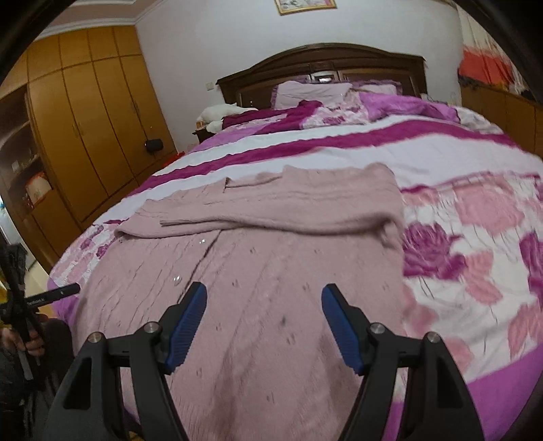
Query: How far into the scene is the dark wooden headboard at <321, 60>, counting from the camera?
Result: 1349 millimetres
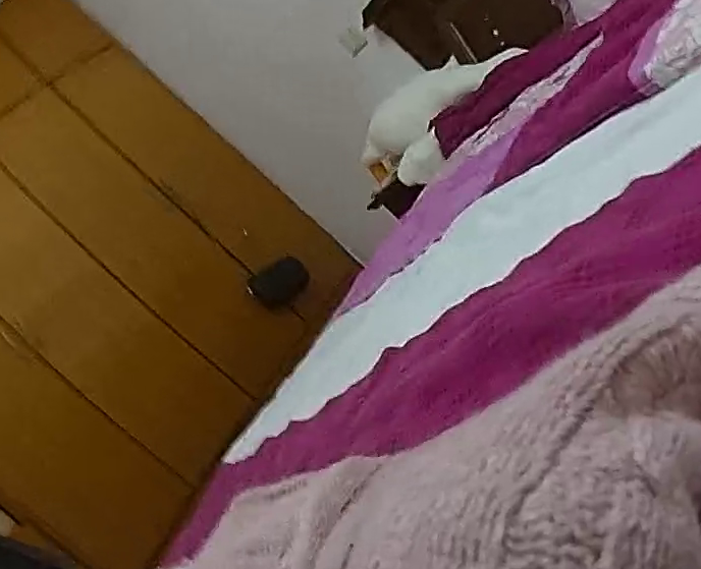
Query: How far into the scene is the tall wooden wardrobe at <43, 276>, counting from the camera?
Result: 1993 millimetres
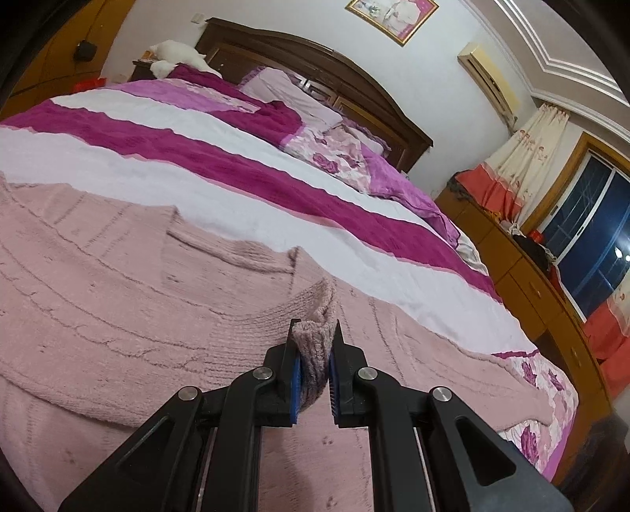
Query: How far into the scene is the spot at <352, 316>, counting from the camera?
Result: 240 millimetres
